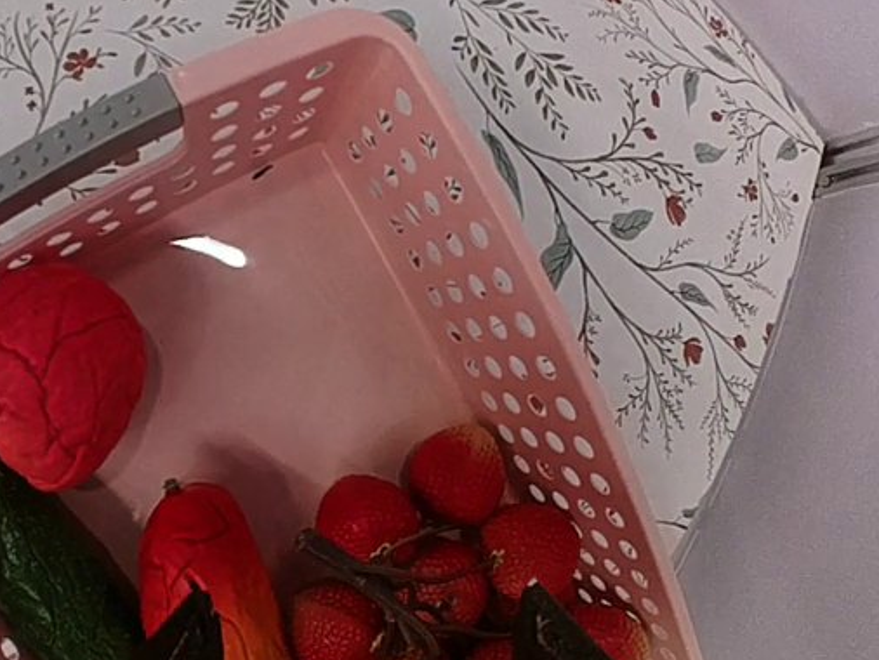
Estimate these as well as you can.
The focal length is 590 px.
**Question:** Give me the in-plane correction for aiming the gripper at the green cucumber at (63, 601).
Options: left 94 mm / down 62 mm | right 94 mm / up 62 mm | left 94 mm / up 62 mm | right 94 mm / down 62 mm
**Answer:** left 94 mm / down 62 mm

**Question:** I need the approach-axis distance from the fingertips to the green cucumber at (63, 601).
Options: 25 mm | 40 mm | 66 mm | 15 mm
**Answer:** 40 mm

